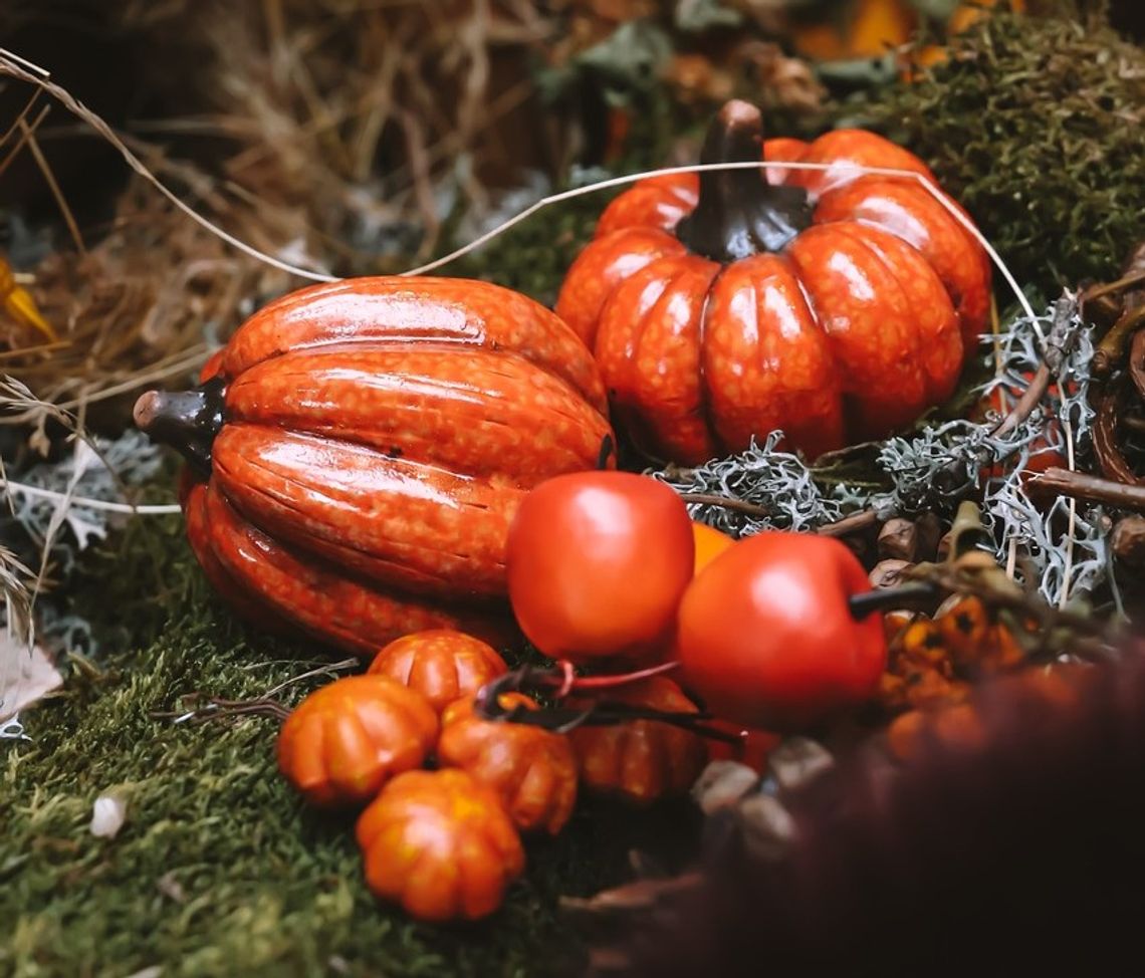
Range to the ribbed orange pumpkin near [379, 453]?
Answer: 321 millimeters
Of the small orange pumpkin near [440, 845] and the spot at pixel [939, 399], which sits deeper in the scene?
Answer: the spot at pixel [939, 399]
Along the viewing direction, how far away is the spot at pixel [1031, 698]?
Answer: 251 millimeters
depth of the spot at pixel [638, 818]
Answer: 290 millimeters
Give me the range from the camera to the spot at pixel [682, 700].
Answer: 296 millimeters
